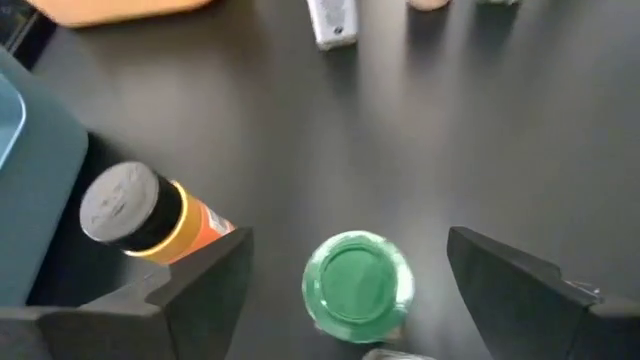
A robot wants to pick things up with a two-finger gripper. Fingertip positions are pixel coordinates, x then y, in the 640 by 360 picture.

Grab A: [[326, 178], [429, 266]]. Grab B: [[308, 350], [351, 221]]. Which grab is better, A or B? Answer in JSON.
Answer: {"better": "B", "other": "slips"}

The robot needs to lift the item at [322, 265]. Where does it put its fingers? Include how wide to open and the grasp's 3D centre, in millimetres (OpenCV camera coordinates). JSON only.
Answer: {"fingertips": [[297, 320], [421, 264]], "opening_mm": 66, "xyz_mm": [18, 53, 158]}

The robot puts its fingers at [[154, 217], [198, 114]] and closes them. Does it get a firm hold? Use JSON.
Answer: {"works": false, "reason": "finger_hits_object"}

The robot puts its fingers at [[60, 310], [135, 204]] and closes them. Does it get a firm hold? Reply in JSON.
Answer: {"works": false, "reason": "finger_hits_object"}

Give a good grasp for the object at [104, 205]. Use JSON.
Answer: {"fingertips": [[121, 272], [188, 172]]}

